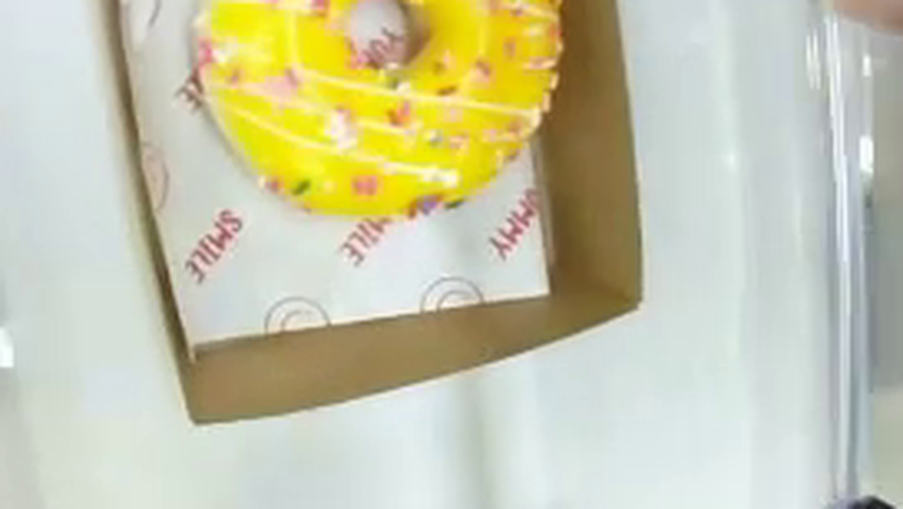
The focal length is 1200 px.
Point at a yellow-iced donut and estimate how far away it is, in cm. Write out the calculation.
Location: (352, 137)
Edges: (200, 29), (557, 29)
Size in the image = 557 − 200 = 357 px
True size ≈ 8.9 cm
Distance = focal length × true size ÷ size in the image = 1200 × 8.9 ÷ 357 = 29.9 cm
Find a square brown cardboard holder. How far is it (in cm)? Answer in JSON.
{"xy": [279, 371], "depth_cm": 30.3}
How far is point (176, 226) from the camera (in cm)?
30.7
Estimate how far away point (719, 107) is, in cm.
35.7
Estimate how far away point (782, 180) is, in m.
0.367
